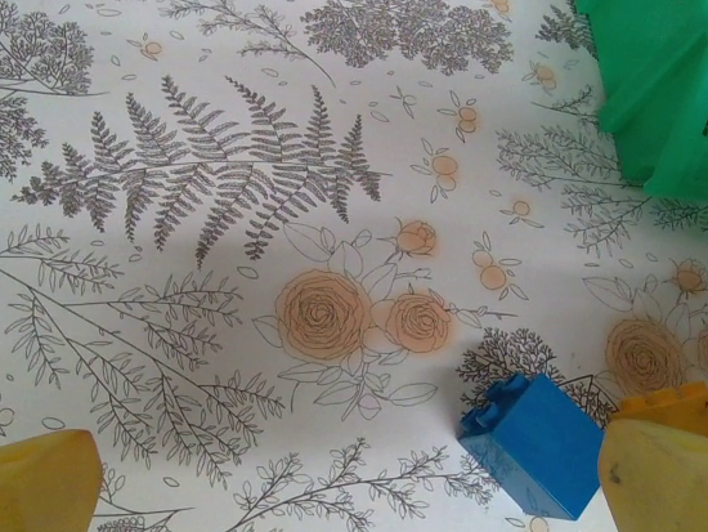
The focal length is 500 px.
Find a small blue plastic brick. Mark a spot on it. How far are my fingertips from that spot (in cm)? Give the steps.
Where the fingertips would meet: pixel (348, 451), depth ≈ 9.4 cm
Small blue plastic brick: pixel (531, 437), depth ≈ 17.1 cm
Ahead = object depth - fingertip depth = 17.1 - 9.4 = 7.7 cm
Right of the fingertips ≈ 6.4 cm
Down from the fingertips ≈ 2.4 cm
Total distance = √(ahead² + right² + down²) = √(7.7² + 6.4² + 2.4²) = 10.3 cm
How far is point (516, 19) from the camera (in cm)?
29.9
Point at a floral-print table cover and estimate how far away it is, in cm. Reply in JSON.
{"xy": [259, 208], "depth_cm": 22.4}
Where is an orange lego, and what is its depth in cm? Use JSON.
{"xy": [693, 408], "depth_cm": 18.1}
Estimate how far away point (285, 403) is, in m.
0.194
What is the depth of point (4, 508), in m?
0.071
